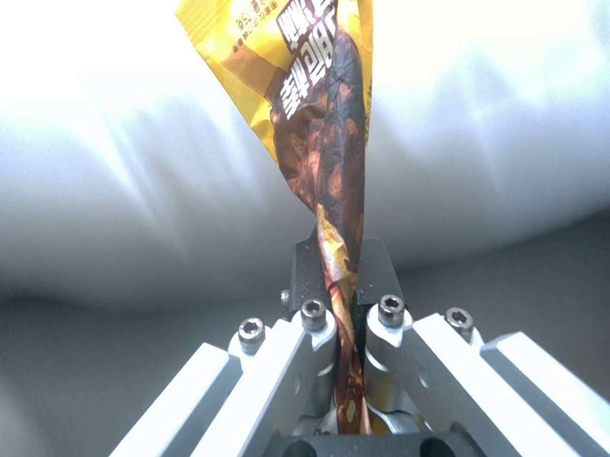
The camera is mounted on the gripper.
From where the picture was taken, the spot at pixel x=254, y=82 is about 0.119 meters away.
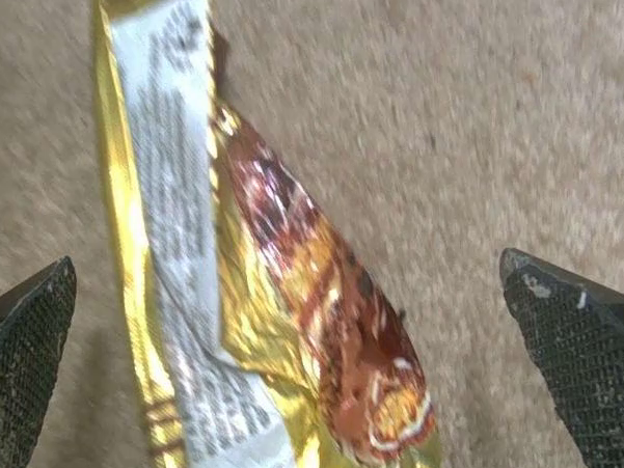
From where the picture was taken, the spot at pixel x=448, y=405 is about 0.121 meters away.
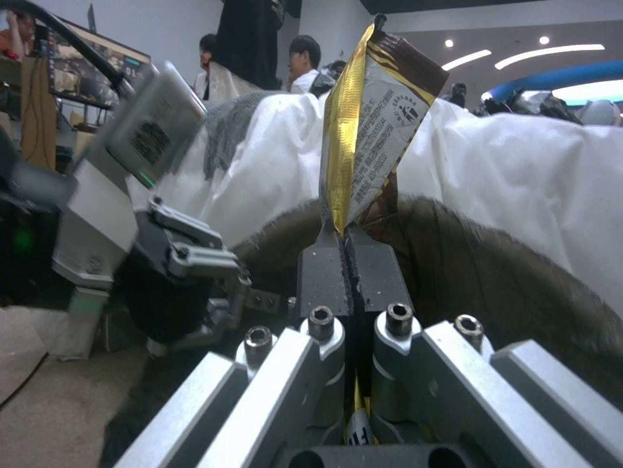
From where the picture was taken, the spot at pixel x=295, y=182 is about 0.392 meters away.
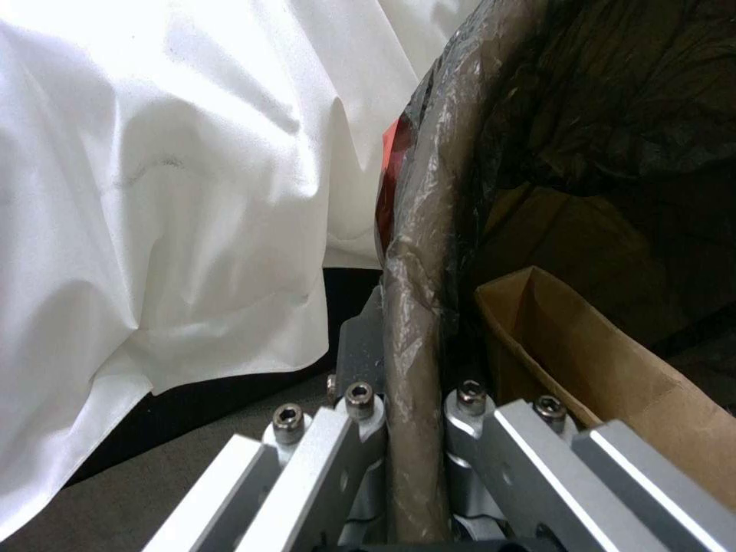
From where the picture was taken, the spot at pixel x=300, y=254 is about 0.222 meters away.
